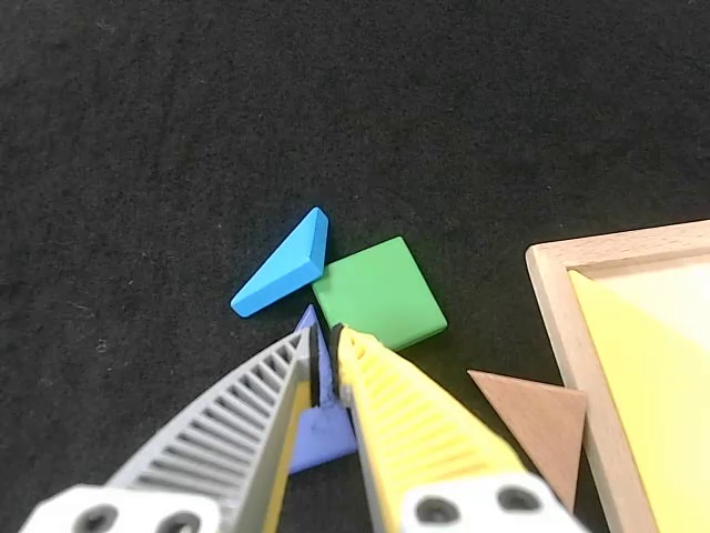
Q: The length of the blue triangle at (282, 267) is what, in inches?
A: I'd say 1.5 inches.
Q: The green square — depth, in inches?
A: It's 6.6 inches away.
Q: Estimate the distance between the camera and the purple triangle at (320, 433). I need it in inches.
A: Depth: 5.9 inches.
